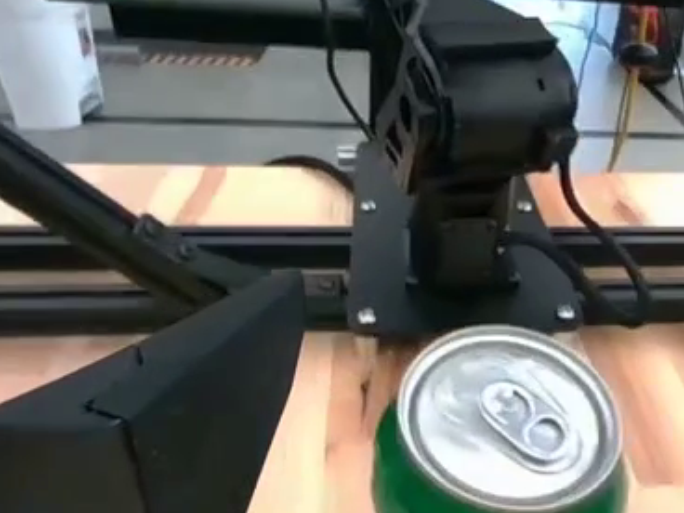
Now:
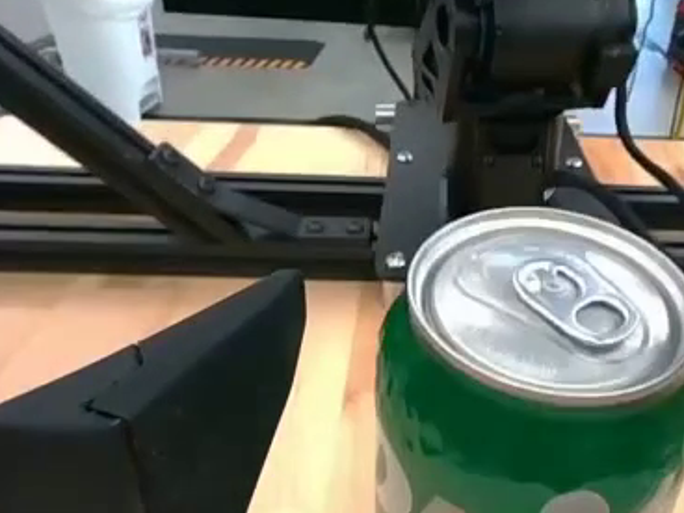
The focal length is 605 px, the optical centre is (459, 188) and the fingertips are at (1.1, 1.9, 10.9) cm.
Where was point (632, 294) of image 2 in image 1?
[571, 408]
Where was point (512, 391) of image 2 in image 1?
[476, 505]
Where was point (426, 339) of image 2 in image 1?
[412, 459]
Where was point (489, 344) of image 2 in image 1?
[460, 462]
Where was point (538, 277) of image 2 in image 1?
[498, 399]
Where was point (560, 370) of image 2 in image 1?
[514, 485]
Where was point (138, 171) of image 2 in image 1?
[121, 244]
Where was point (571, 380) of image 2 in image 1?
[521, 493]
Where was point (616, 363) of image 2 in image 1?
[556, 475]
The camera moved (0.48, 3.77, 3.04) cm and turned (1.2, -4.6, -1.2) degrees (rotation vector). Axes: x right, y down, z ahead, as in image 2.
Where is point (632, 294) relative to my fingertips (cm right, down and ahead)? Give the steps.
Same point in image 1: (571, 408)
Lens distortion: small
Without the rotation = (571, 408) rotated by (-1.2, 4.6, 1.2) degrees = (618, 430)
Disparity in y = 430 - 294 = 136 px
Pixels from centre = 430 - 188 = 242 px
Depth = (focal length × move down - pixels from centre × move ahead) / disparity = (605 × 3.77 - 242 × 3.04) / 136 = (2280.85 - 735.68) / 136 = 1545.17 / 136 = 11.4 cm
Right of the camera = (x - centre x) × depth / focal length = (632 - 459) × 11.4 / 605 = 3.3 cm
Down from the camera = (y - centre y) × depth / focal length = (294 - 188) × 11.4 / 605 = 2.0 cm
Offset = (right, down, depth) - fingertips = (3.3, 2.0, 11.4) - (1.1, 1.9, 10.9) = (2.2, 0.1, 0.5) cm
Between the fingers? maybe
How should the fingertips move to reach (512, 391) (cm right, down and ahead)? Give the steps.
Same point in image 1: (476, 505)
Lens distortion: small
Without the rotation = (476, 505) rotated by (-1.2, 4.6, 1.2) degrees = (518, 524)
Disparity in y = 524 - 391 = 133 px
Pixels from centre = 524 - 188 = 336 px
Depth = (focal length × move down - pixels from centre × move ahead) / disparity = (605 × 3.77 - 336 × 3.04) / 133 = (2280.85 - 1021.44) / 133 = 1259.41 / 133 = 9.5 cm
Right of the camera = (x - centre x) × depth / focal length = (512 - 459) × 9.5 / 605 = 0.8 cm
Down from the camera = (y - centre y) × depth / focal length = (391 - 188) × 9.5 / 605 = 3.2 cm
Offset = (right, down, depth) - fingertips = (0.8, 3.2, 9.5) - (1.1, 1.9, 10.9) = (-0.3, 1.3, -1.4) cm
Between the fingers? yes
